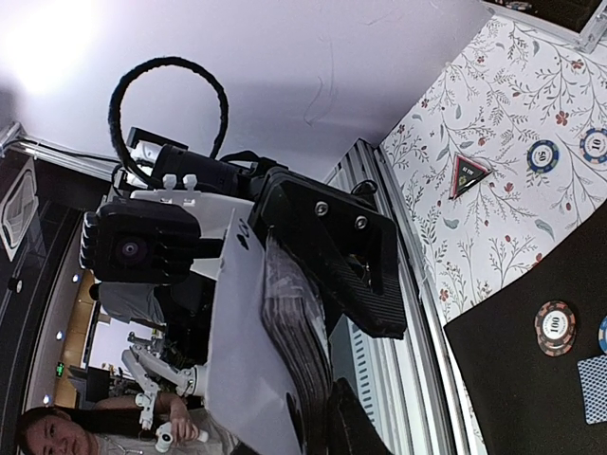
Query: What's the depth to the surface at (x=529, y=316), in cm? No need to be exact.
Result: The camera is 25 cm from the surface at (x=529, y=316).
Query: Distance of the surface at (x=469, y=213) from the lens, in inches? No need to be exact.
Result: The camera is 14 in from the surface at (x=469, y=213).
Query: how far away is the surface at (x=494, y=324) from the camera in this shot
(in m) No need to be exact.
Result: I'd estimate 0.28 m.
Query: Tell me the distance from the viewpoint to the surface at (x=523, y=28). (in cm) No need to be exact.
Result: Approximately 32 cm.
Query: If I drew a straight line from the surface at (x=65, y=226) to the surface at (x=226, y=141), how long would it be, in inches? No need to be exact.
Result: Close to 200 in.
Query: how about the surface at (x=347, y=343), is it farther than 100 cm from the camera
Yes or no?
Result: no
